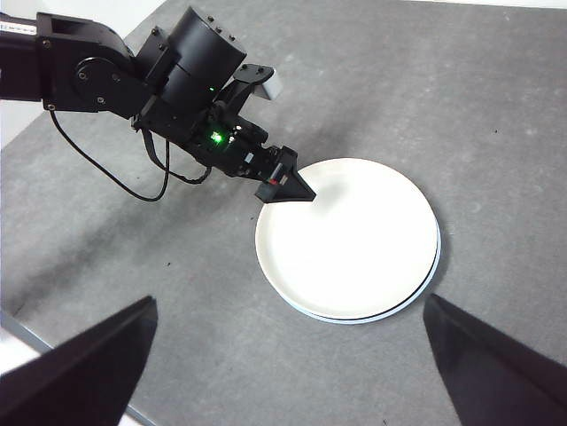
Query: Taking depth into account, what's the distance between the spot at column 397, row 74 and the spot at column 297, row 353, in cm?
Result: 45.0 centimeters
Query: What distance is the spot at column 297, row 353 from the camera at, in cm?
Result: 41.9 centimeters
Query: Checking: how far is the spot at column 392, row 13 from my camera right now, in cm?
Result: 72.4 centimeters
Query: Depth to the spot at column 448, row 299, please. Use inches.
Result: 16.4 inches
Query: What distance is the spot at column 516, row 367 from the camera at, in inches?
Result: 3.1 inches
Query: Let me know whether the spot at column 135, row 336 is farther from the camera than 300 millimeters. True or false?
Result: False
